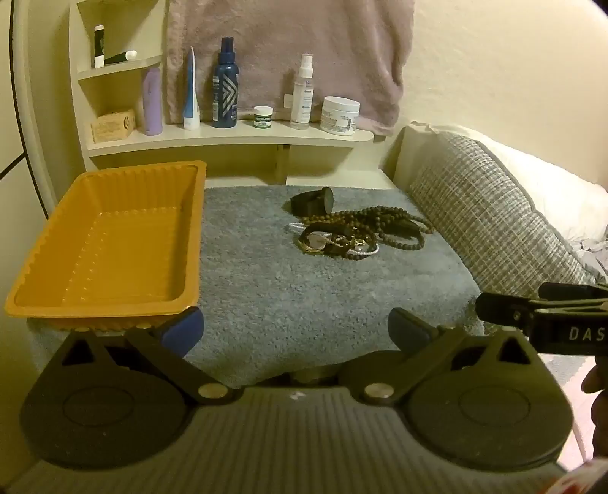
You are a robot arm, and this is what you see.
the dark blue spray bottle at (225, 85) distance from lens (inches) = 14.9
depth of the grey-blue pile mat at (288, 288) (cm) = 31.3
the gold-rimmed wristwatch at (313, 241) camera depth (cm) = 37.5
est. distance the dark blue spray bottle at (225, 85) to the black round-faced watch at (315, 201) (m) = 0.228
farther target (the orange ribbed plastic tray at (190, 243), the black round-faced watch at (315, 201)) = black round-faced watch
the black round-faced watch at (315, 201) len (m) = 0.070
